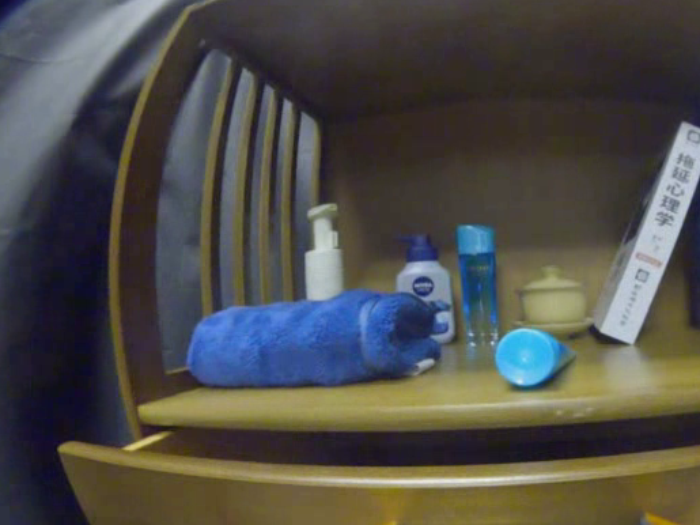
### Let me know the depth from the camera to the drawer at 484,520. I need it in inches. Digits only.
4.8

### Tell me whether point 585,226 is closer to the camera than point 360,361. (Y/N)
N

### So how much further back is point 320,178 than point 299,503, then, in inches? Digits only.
19.0

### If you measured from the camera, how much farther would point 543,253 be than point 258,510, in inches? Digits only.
14.4

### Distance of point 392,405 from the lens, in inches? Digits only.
8.2

